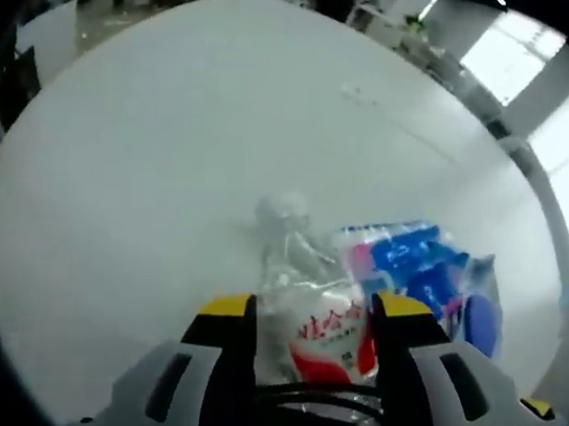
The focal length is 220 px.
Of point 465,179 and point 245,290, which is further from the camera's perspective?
point 465,179

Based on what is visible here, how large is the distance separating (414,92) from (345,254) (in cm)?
50.2

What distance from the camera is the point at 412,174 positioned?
249 millimetres

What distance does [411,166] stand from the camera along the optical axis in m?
0.256

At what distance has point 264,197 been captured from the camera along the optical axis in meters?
0.172

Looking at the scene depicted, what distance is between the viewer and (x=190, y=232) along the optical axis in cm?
14.3

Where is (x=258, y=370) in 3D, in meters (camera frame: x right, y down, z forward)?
(-0.020, 0.099, 0.114)

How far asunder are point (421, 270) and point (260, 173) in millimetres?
159

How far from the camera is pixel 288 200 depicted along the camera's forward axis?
0.581 ft

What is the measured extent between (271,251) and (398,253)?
0.101 metres

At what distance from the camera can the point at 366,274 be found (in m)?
0.152

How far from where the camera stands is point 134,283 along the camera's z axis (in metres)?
0.115

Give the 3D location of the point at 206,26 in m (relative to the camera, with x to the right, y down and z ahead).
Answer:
(-0.161, -0.341, 0.288)

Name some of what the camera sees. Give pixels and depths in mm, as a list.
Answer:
- tissue pack (409, 260): 159 mm
- red label (311, 322): 84 mm
- white round table (147, 134): 163 mm

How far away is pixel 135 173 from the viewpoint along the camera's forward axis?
0.146 m

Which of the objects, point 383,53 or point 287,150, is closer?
point 287,150

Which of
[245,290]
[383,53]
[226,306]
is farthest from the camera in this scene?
[383,53]

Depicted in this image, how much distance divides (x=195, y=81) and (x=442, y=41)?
5126 millimetres
